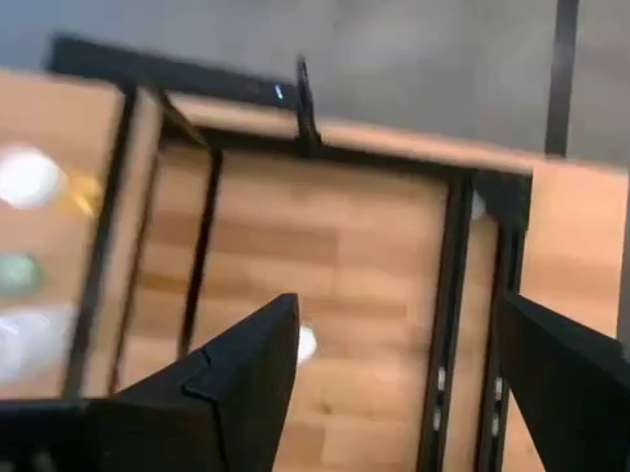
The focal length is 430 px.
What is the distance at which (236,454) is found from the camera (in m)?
0.068

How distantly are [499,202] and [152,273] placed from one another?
0.342 metres

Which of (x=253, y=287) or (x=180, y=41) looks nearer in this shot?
(x=253, y=287)

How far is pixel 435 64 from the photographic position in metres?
1.291

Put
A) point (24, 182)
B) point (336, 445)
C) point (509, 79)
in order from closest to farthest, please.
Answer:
point (24, 182) → point (336, 445) → point (509, 79)

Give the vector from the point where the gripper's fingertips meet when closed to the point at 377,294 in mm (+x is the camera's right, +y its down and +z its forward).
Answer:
(39, 39, 308)

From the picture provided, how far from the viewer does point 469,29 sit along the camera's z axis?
1.302 m

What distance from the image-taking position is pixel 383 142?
16.40 inches

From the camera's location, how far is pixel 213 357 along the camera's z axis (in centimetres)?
7.3

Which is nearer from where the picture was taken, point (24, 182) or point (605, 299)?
point (24, 182)

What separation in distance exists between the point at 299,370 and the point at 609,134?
133.4 centimetres

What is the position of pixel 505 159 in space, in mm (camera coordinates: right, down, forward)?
(197, -79, 420)

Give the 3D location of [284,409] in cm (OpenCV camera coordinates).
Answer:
(-0.6, 3.7, 9.2)

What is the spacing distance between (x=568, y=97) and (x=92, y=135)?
141.1cm

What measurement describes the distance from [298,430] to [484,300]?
21.6 centimetres

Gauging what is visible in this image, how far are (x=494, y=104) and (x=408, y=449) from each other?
1170mm

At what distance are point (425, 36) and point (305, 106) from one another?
3.613ft

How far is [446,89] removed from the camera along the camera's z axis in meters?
1.282

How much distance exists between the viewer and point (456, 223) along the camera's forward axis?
402 mm

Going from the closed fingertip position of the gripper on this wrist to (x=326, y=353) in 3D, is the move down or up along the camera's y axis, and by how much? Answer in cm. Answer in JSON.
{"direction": "down", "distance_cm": 9.4}

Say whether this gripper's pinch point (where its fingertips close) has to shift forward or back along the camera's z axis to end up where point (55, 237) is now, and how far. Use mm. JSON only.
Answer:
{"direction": "forward", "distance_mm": 165}

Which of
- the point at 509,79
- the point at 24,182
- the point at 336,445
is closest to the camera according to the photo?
the point at 24,182

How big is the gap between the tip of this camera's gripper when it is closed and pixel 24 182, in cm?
23.4

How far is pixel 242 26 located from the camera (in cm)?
131.4

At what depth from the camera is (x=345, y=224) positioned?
1.383ft

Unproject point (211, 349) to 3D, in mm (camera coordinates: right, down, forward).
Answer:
(-18, 20, 76)

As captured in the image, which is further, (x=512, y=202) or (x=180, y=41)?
(x=180, y=41)
